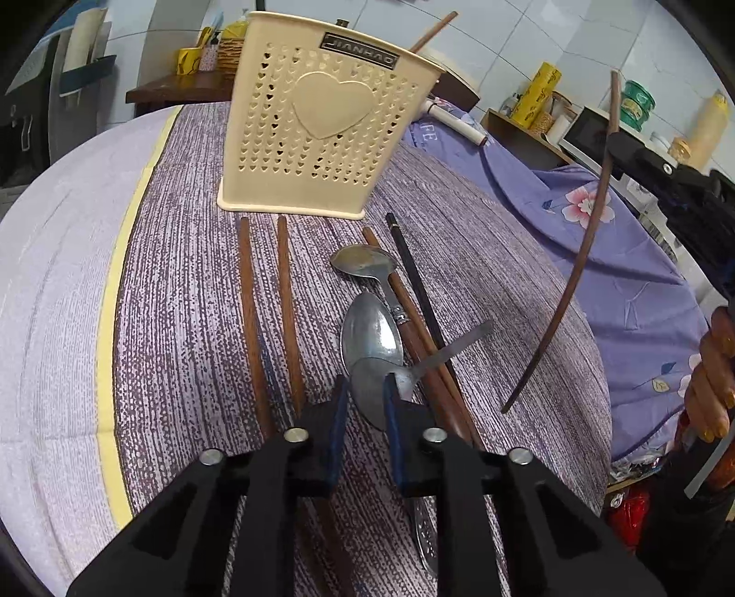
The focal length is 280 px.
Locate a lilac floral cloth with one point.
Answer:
(611, 257)

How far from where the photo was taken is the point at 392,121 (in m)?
0.17

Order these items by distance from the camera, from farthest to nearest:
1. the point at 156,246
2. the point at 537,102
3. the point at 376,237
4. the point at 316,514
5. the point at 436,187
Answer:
1. the point at 537,102
2. the point at 436,187
3. the point at 376,237
4. the point at 156,246
5. the point at 316,514

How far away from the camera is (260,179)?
186 millimetres

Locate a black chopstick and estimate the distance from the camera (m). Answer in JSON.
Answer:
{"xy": [414, 280], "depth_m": 0.217}

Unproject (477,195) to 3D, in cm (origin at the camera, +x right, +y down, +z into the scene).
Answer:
(20.4, -20.9, 46.1)

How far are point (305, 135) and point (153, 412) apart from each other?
191 millimetres

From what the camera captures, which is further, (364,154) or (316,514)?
(364,154)

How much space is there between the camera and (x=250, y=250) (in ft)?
0.58

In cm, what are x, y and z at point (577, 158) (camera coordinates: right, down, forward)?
(74.8, -53.7, 68.6)

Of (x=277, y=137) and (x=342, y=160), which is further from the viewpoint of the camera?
(x=342, y=160)

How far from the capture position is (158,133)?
230mm

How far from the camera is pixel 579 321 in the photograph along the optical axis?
31.9 cm

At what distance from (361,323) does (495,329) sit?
0.444 ft

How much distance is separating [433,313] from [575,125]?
3.601ft

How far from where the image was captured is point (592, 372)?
253 mm

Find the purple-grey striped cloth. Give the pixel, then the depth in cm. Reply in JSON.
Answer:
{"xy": [193, 322], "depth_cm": 13.1}

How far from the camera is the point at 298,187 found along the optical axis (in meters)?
0.20

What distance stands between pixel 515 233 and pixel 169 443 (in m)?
0.50

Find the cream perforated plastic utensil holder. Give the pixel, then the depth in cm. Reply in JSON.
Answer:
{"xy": [317, 133], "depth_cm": 16.8}

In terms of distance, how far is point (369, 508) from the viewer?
0.350 ft
